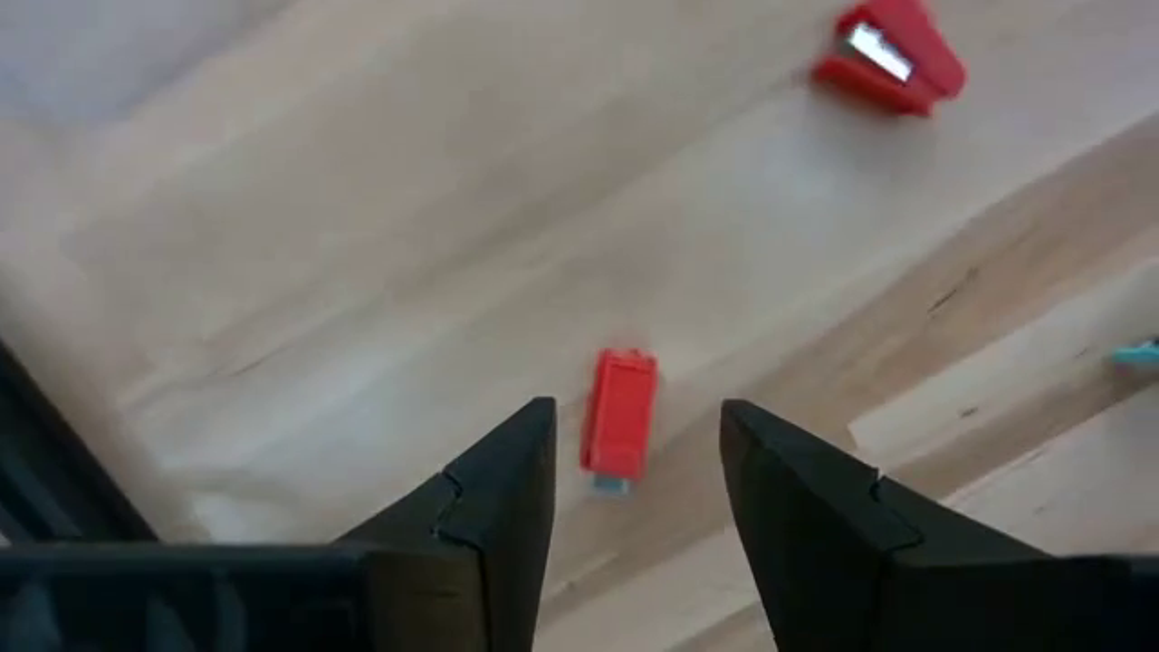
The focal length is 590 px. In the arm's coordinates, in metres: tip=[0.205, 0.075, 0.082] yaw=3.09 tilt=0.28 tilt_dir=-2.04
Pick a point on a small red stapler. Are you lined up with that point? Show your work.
Small red stapler: pixel (618, 417)
Going straight down, the gripper lands at: (587, 367)
Gap right in the picture ≈ 0.008 m
Gap up in the picture ≈ -0.014 m
Picture right, in the arm's axes = (cos(yaw), sin(yaw)) = (cos(3.09), sin(3.09)) = (-0.999, 0.052)
Picture up, in the arm's axes = (-sin(yaw), cos(yaw)) = (-0.052, -0.999)
Move = gap right · picture right + gap up · picture up = 0.008 · (-0.999, 0.052) + (-0.014) · (-0.052, -0.999) = (-0.007, 0.014) m
New position = tip + move = (0.205, 0.075) + (-0.007, 0.014) = (0.198, 0.089) m
Length of the move = √((-0.007)² + 0.014²) = 0.016 m
Lined up (within 0.02 m)? 0.016 < 0.02, so yes
